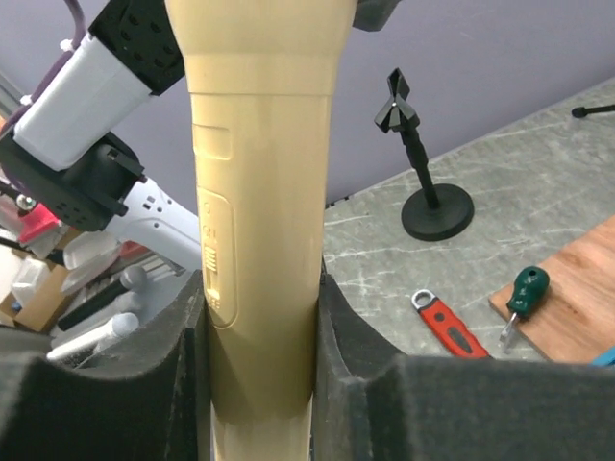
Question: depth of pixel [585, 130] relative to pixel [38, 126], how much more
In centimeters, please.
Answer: 31.5 cm

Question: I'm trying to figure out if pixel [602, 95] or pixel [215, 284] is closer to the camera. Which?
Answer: pixel [215, 284]

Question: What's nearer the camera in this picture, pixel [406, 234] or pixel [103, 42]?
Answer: pixel [103, 42]

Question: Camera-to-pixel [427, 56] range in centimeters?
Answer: 66.8 cm

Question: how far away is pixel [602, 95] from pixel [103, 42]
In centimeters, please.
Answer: 74.3 cm

